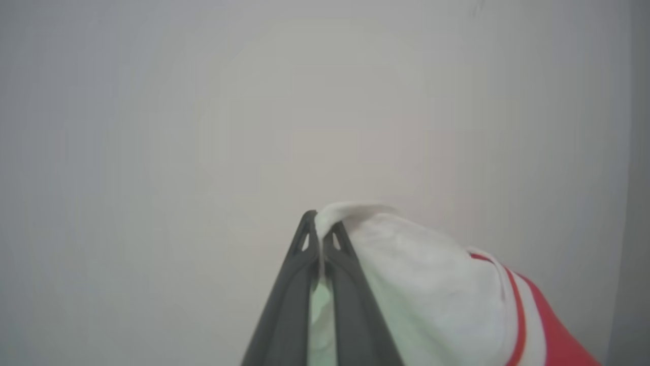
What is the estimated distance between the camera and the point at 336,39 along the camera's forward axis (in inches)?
13.18

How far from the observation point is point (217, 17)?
12.68 inches

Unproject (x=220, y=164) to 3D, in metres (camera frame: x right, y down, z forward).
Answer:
(-0.148, -0.041, 0.355)

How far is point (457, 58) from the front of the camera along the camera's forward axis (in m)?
0.319

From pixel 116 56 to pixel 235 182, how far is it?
0.226 meters

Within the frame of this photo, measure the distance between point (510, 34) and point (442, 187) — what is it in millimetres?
222

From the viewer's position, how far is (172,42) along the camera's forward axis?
321 millimetres

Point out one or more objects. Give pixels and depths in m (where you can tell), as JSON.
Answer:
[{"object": "garment", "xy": [421, 290]}, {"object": "pale wall", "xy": [203, 126], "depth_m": 0.344}]

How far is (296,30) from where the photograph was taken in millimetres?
331

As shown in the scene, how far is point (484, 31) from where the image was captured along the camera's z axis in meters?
0.310

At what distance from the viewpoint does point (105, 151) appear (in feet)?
1.091

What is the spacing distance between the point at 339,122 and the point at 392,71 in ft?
0.311

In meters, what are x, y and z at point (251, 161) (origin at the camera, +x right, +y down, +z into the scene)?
(-0.106, -0.046, 0.360)

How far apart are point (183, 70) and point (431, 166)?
15.07 inches

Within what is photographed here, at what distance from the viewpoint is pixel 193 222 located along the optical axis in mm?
364
